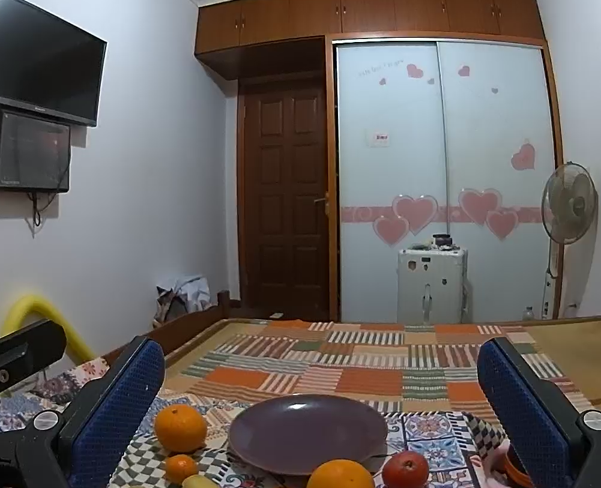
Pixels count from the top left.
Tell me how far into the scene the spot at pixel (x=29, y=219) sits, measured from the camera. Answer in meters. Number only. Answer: 1.21
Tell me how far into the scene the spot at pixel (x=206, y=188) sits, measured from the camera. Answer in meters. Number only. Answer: 2.80
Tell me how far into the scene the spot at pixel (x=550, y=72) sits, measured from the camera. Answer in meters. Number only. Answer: 1.88
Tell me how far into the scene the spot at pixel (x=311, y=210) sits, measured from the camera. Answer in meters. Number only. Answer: 2.99
